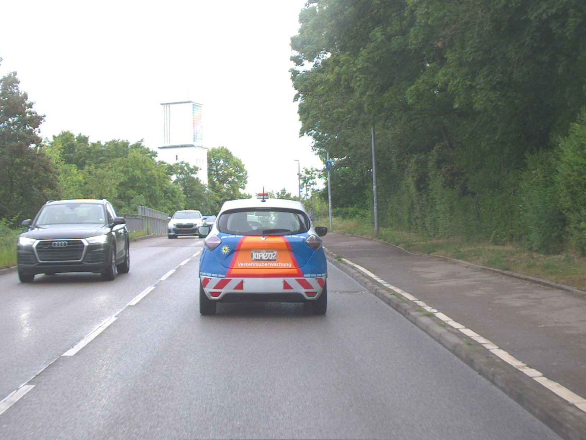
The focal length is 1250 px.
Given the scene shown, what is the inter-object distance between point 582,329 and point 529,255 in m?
13.3

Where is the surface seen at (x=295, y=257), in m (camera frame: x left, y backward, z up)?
(-0.03, -15.77, -0.47)

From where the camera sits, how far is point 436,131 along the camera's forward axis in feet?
159

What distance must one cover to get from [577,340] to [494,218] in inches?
881

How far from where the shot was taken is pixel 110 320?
1596cm

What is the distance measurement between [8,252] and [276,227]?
1598 centimetres

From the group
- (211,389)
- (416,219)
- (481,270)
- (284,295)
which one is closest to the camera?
(211,389)

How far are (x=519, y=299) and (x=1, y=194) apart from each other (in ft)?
81.9

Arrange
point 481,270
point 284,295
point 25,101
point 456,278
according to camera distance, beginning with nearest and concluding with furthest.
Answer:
point 284,295
point 456,278
point 481,270
point 25,101

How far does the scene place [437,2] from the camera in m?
26.7

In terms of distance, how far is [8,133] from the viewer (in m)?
39.0

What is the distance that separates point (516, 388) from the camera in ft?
32.2

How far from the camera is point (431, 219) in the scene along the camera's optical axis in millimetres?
47519

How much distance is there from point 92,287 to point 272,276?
7585 millimetres

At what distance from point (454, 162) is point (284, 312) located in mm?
26581

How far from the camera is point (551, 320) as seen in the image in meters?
14.3

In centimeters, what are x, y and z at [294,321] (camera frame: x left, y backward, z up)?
(-2, -1564, -125)

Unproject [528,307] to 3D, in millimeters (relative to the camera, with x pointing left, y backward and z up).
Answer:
(-2997, -16024, -1107)

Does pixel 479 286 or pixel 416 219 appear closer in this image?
pixel 479 286

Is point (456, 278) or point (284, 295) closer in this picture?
point (284, 295)

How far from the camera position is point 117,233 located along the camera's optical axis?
25213 millimetres

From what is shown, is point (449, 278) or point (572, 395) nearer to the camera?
point (572, 395)

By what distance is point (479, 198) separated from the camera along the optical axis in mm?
36258
